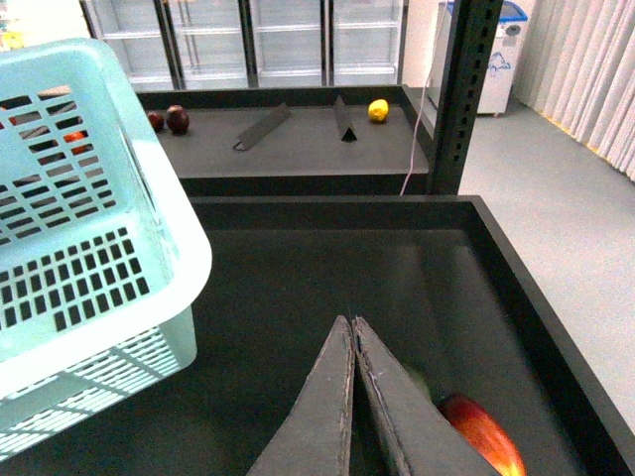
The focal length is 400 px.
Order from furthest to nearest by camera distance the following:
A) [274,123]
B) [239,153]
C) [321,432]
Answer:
[274,123]
[239,153]
[321,432]

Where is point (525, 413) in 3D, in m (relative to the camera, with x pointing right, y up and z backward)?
(0.266, -0.218, -0.501)

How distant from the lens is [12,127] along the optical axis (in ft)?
1.13

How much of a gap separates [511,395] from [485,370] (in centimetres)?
4.5

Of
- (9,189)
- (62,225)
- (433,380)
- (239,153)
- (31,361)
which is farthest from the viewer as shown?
(239,153)

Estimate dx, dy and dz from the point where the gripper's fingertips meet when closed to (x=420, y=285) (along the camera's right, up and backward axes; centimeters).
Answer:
(17.6, -5.3, -60.7)

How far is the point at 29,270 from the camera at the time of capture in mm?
421

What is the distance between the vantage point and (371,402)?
7.7 cm

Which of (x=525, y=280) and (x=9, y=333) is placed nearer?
(x=9, y=333)

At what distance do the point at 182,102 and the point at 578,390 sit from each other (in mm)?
1511

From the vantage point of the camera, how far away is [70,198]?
0.42 meters

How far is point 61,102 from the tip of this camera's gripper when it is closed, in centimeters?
37.5

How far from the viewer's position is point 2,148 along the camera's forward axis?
1.156 ft

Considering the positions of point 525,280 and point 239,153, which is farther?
point 239,153

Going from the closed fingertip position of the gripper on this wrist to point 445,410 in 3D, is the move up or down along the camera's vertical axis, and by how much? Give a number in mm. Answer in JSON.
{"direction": "down", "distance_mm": 177}

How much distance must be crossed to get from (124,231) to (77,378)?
233 mm

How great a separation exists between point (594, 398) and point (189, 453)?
476mm

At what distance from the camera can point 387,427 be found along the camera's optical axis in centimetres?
6.7

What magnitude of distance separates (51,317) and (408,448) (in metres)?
0.43

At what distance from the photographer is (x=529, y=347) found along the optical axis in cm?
56.7

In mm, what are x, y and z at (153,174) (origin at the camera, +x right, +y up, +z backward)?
(-104, 43, -249)

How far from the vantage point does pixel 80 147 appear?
400 millimetres

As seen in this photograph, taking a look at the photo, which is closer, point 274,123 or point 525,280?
point 525,280

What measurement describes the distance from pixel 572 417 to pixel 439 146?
1.707 feet

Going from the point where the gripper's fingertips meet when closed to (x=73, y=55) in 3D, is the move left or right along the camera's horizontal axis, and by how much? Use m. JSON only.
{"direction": "left", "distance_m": 0.215}

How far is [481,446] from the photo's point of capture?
42.0 cm

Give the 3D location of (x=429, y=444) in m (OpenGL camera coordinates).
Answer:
(0.017, -0.031, -0.061)
